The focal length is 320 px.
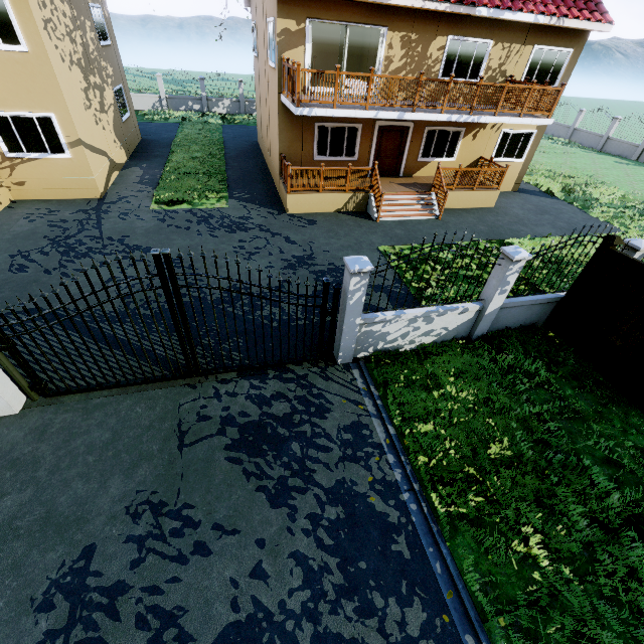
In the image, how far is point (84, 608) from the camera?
12.8 ft

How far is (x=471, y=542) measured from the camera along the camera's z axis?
4.79 metres

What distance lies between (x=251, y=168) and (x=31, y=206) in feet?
31.4

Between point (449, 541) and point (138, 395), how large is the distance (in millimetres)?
5894

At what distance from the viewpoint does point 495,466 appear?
18.2ft

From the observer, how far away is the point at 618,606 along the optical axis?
431 cm

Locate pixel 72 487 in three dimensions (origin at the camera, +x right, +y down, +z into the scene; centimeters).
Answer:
(-379, 252, 491)

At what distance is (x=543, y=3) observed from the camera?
1216cm

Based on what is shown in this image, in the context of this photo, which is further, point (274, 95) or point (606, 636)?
point (274, 95)

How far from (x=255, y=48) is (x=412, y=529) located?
904 inches

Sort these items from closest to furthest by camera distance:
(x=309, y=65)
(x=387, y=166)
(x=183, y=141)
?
(x=309, y=65)
(x=387, y=166)
(x=183, y=141)

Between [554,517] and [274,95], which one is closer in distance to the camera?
[554,517]

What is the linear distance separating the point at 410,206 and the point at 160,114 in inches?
913

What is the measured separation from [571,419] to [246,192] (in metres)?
14.0

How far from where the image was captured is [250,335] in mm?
7703

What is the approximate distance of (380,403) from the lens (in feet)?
21.1

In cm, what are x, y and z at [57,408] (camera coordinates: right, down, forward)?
(-483, 157, 588)

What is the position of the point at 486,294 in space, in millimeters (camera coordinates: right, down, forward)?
(3678, -619, 7199)

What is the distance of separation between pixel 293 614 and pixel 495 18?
18557 millimetres

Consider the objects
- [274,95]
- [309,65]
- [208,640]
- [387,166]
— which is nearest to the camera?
[208,640]

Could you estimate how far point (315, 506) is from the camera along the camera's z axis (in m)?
4.95

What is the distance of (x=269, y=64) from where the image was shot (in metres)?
13.4

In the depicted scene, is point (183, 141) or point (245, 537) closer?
point (245, 537)
